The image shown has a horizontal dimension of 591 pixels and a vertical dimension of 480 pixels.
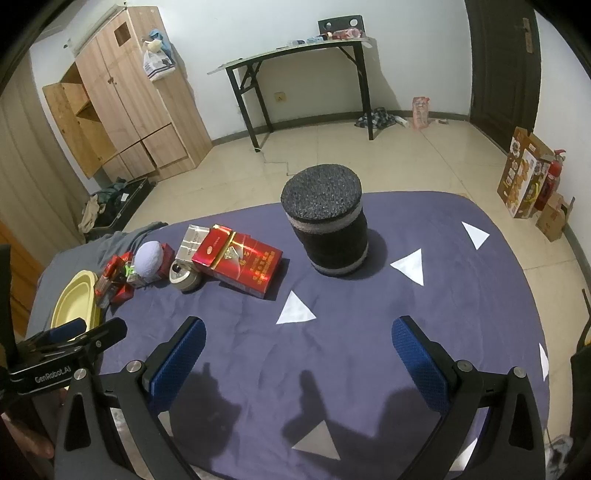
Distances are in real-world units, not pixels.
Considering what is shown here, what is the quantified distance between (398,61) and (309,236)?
209.6 cm

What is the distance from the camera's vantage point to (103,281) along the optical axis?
31.2 centimetres

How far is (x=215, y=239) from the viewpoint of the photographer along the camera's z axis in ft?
0.875

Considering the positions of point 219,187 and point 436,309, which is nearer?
point 436,309

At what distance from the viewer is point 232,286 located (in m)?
0.293

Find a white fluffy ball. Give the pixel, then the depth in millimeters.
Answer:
(149, 259), 309 millimeters

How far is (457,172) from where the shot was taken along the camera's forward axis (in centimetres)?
117.3

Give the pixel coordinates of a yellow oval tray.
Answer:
(74, 299)

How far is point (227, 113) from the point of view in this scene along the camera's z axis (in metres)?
1.891

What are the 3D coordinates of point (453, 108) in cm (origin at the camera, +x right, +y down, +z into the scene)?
(154.6, -131.6, 150.9)

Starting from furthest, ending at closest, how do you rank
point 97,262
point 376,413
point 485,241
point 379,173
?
point 379,173 > point 97,262 > point 485,241 > point 376,413

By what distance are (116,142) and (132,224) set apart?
885 mm

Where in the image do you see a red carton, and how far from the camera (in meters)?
(240, 264), 0.258 meters

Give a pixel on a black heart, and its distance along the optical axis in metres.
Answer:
[183, 277], 0.290 metres

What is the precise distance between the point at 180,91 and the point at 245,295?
2163 millimetres

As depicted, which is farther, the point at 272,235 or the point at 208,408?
the point at 272,235

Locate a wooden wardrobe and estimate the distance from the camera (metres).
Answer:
[126,107], 1.338 metres

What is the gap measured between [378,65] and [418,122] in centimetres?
60.4

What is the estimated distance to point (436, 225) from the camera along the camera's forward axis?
25.9 cm

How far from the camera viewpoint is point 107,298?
320 mm

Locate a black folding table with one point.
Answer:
(300, 50)

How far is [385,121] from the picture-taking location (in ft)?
5.395

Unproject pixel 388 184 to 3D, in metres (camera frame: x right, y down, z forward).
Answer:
(0.560, -0.350, 1.229)
